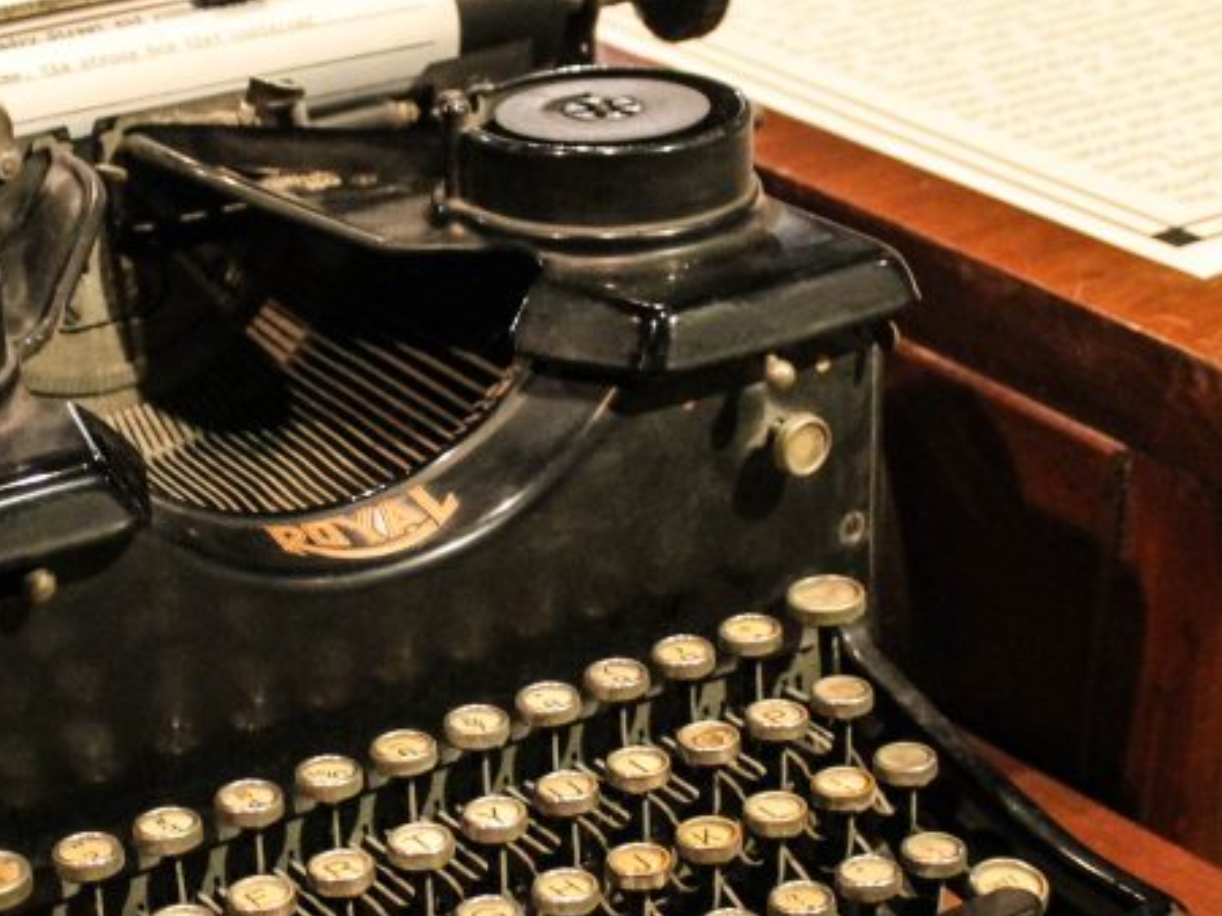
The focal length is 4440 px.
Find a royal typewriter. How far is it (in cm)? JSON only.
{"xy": [247, 668], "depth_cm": 93.7}
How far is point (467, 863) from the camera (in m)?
0.965
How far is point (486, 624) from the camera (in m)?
0.970
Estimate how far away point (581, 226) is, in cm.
97.6
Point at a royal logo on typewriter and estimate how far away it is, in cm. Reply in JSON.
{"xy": [369, 527], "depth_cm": 95.2}
